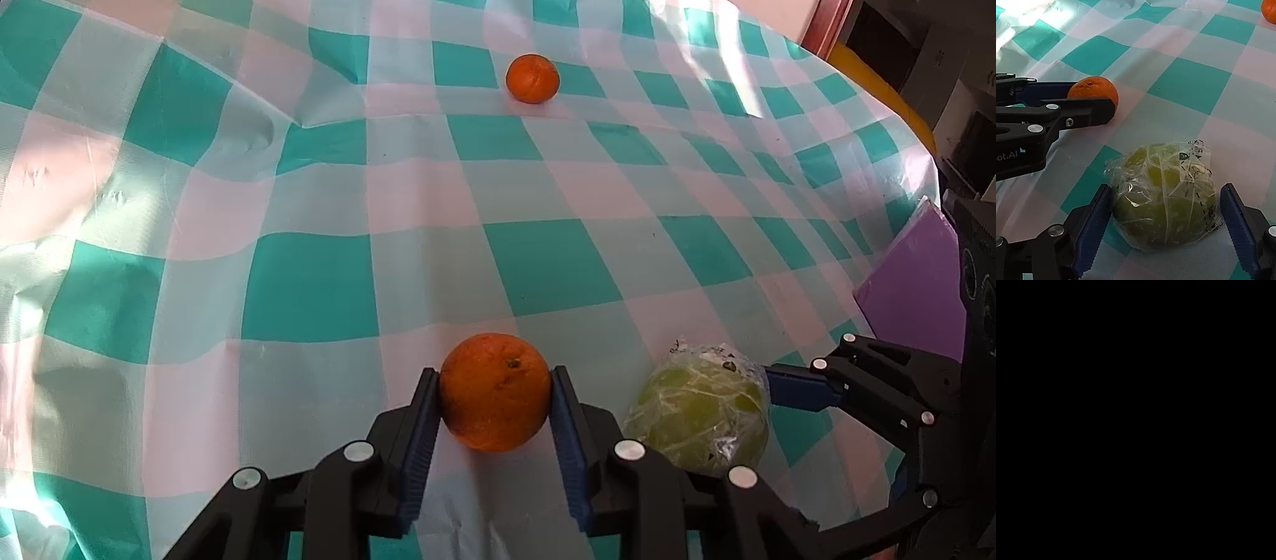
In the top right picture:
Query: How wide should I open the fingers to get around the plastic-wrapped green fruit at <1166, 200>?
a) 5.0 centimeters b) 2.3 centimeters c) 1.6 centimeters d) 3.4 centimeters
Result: a)
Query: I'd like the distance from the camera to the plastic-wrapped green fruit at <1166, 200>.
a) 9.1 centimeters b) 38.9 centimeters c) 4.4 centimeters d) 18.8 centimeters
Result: a)
